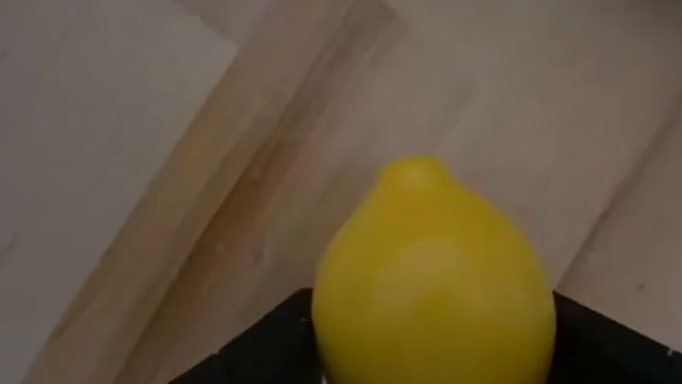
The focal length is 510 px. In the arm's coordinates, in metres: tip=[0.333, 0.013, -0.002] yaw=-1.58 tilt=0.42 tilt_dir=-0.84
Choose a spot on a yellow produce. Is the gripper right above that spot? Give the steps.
Yellow produce: at (433, 310)
Where the gripper would land: (426, 317)
Offset right in the picture ≈ -0.010 m
Offset up in the picture ≈ 0.008 m
Picture right, in the arm's axes = (cos(yaw), sin(yaw)) = (cos(-1.58), sin(-1.58)) = (-0.009, -1.000)
Picture up, in the arm's axes = (-sin(yaw), cos(yaw)) = (1.000, -0.009)
Move = offset right × picture right + offset up × picture up = -0.010 × (-0.009, -1.000) + 0.008 × (1.000, -0.009) = (0.008, 0.010) m
New position = tip + move = (0.333, 0.013) + (0.008, 0.010) = (0.341, 0.023) m
Distance to move = √(0.008² + 0.010²) = 0.013 m
Lined up (within 0.02 m)? 0.013 < 0.02, so yes
